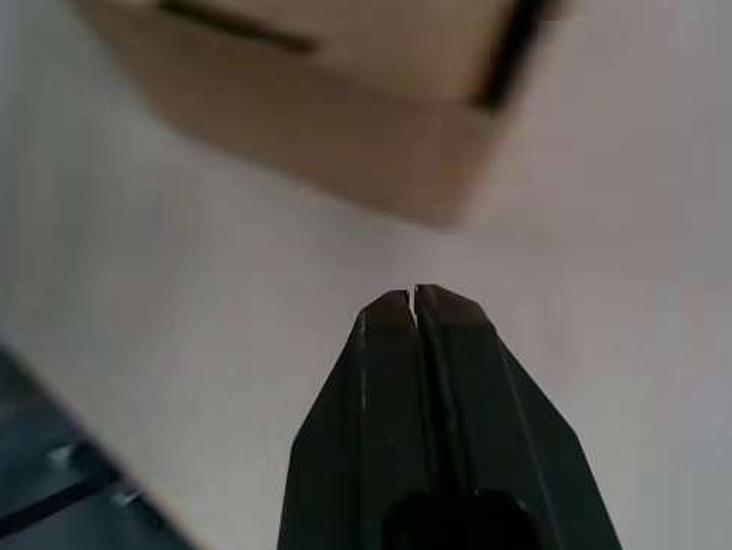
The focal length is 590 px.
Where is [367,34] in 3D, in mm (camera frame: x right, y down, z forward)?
(0, -44, 106)

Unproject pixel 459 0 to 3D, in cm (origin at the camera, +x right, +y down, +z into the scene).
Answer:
(1.7, -5.1, 10.6)

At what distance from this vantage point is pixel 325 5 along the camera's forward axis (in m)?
0.109

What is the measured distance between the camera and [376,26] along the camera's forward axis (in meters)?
0.106

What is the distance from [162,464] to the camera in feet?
0.495

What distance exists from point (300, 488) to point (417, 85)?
71 mm

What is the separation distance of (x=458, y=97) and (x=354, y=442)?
6.4 centimetres

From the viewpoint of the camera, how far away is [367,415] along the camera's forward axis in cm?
6.4

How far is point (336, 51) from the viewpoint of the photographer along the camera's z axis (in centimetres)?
10.6

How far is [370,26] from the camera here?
0.107 metres

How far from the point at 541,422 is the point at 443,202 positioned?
0.084 metres

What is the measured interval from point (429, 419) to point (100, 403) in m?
0.121

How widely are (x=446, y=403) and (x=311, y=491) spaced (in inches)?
0.67

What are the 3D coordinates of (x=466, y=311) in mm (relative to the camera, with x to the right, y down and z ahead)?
(13, 5, 78)

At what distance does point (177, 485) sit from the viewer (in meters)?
0.149

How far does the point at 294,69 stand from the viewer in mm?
110

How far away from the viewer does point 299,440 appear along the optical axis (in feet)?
0.216
